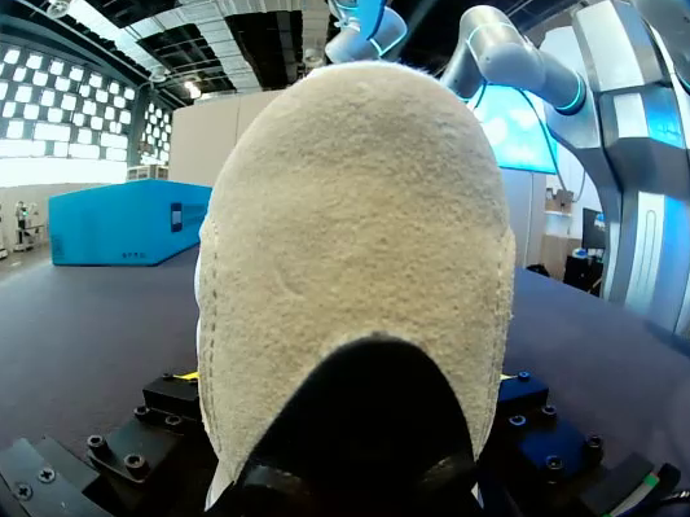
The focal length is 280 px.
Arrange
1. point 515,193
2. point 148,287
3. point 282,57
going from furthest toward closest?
point 282,57
point 515,193
point 148,287

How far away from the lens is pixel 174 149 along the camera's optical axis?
2167 millimetres

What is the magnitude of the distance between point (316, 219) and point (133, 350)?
0.606 feet

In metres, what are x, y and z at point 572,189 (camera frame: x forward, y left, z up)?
(2.197, -2.537, 0.768)

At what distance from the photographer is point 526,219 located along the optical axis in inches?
90.99

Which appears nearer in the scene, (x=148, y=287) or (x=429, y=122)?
(x=429, y=122)

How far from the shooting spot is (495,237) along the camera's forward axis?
66mm

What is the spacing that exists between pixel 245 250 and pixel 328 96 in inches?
1.71

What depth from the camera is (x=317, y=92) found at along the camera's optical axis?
2.41 inches

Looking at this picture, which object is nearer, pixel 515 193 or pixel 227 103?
pixel 227 103

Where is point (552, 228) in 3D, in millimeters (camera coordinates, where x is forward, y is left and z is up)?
(2351, -2255, 327)

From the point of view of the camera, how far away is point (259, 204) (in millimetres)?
62

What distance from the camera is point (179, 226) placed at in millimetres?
467

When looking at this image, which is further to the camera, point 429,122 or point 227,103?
point 227,103

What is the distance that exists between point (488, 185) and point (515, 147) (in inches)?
77.04

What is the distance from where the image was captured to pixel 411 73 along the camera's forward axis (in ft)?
0.205

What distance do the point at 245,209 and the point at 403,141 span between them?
0.136 feet

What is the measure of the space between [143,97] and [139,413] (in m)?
7.043

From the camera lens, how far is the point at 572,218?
223.8 cm

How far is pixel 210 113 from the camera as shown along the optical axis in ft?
6.877

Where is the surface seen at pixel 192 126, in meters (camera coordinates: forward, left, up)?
(2.117, 1.471, 1.270)

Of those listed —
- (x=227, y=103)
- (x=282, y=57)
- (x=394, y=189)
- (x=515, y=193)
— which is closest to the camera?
(x=394, y=189)

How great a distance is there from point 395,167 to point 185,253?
1.722 feet
